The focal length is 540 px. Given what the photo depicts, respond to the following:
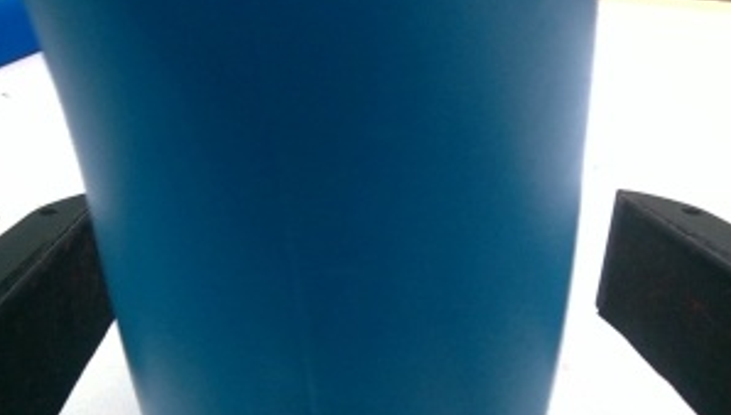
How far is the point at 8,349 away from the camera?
5.9cm

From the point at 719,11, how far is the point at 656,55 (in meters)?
0.08

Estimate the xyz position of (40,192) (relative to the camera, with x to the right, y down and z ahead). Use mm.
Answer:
(-143, -6, 221)

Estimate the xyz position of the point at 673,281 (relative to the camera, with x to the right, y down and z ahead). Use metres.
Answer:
(0.044, 0.011, 0.083)

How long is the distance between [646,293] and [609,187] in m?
0.12

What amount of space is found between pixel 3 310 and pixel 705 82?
28.8 cm

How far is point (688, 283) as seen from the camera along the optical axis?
0.08 m

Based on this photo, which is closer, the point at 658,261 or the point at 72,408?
the point at 658,261

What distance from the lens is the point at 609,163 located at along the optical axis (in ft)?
0.70

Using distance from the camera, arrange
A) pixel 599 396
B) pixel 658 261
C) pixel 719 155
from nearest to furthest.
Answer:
pixel 658 261, pixel 599 396, pixel 719 155

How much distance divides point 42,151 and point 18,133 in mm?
33

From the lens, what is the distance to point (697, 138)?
0.725ft

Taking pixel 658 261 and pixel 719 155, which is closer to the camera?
pixel 658 261

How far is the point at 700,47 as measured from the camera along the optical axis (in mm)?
286

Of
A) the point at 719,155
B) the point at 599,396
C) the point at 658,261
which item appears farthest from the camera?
the point at 719,155

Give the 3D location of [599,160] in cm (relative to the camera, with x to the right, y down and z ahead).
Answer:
(8.9, -1.8, 21.4)

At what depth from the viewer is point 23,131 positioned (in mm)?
268

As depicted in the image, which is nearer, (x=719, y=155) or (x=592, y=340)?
(x=592, y=340)

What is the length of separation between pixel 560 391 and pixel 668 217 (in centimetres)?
6.9

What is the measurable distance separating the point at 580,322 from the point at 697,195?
0.08 meters

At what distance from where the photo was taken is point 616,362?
145 millimetres

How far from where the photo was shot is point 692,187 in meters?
0.20

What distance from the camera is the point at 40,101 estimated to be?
0.30 m
